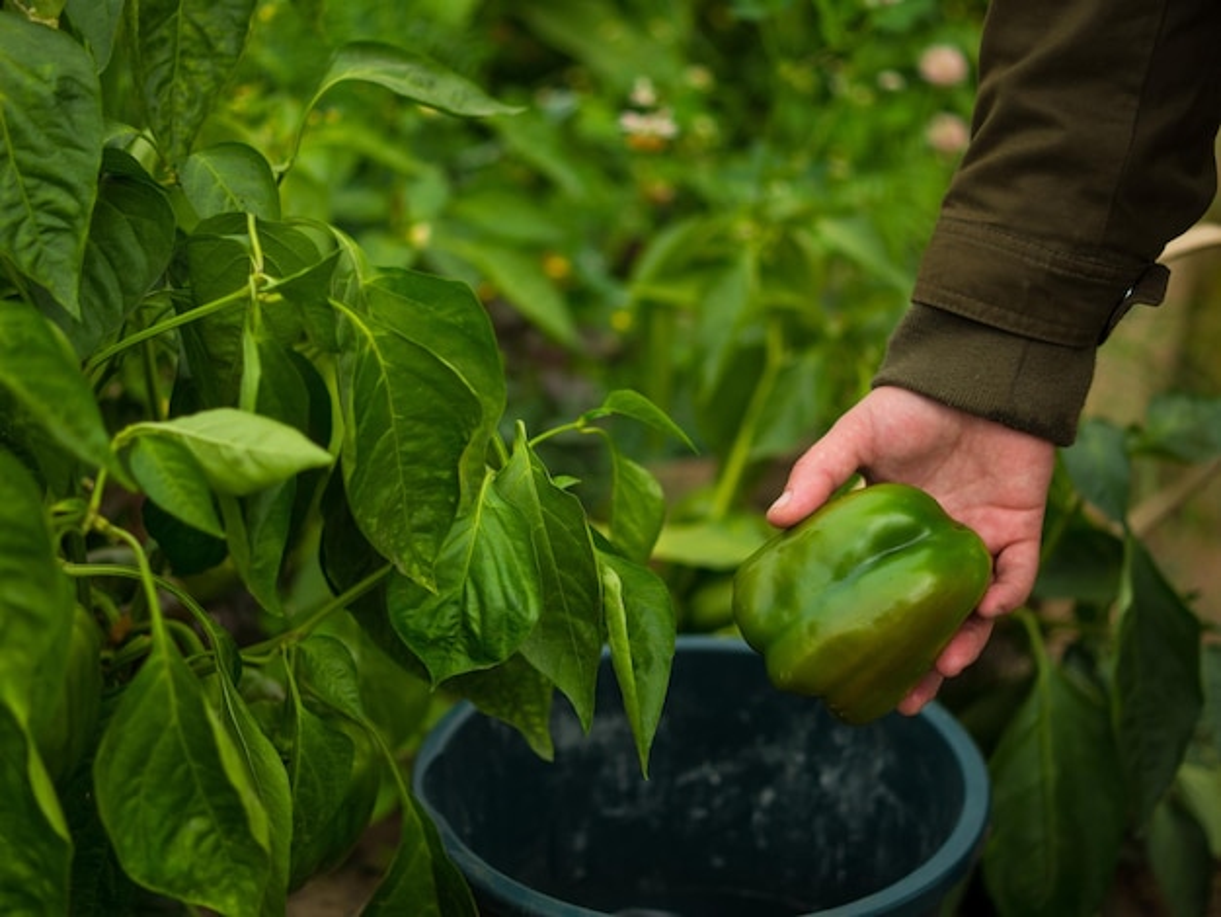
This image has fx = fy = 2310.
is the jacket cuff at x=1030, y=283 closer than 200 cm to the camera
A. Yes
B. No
A.
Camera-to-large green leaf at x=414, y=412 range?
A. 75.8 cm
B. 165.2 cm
A.
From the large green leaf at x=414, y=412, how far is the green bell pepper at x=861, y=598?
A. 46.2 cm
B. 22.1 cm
B.
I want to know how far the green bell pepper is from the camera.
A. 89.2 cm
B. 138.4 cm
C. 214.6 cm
A.
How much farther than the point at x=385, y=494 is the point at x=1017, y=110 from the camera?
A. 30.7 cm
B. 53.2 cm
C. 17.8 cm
C.
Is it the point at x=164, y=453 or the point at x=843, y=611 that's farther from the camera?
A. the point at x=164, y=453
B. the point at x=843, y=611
B.
